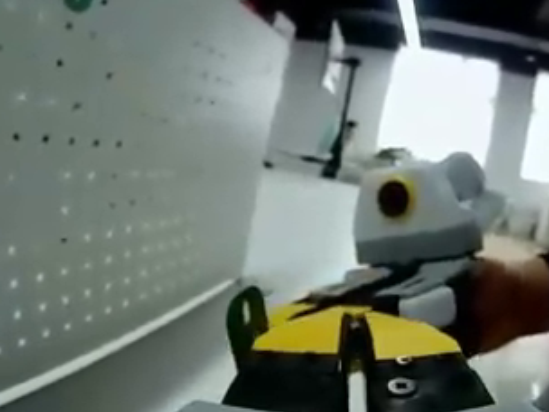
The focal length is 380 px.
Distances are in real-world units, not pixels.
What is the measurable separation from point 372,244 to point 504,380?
1.014ft

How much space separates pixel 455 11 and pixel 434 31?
31.21 inches

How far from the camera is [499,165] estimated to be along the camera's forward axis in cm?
442.2

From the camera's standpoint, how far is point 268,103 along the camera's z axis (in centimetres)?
53.3

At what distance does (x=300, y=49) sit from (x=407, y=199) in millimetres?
5635

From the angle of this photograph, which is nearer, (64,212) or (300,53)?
(64,212)

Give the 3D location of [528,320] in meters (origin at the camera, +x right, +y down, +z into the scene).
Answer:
(0.177, 0.094, 0.228)

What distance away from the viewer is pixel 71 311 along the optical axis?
0.288m

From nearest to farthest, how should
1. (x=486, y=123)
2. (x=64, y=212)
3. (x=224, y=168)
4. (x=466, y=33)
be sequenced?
(x=64, y=212) < (x=224, y=168) < (x=466, y=33) < (x=486, y=123)

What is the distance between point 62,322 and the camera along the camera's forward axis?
279 millimetres

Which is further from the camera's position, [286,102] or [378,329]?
[286,102]

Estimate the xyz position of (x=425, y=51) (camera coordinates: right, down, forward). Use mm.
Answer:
(2072, -2122, 4718)

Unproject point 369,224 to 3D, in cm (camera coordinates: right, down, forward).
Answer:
(6.0, 1.3, 24.0)

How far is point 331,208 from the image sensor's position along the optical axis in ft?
4.225

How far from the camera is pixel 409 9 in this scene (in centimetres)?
369.7

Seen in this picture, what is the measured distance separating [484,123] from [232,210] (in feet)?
16.237

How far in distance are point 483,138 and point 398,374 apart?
17.184ft

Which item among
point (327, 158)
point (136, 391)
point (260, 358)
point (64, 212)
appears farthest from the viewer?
point (327, 158)

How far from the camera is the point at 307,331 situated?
3.88 inches

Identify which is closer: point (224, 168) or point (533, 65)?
point (224, 168)

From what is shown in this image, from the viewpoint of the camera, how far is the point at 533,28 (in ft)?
11.251

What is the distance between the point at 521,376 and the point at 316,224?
0.700 metres

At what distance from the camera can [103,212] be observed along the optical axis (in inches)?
11.97
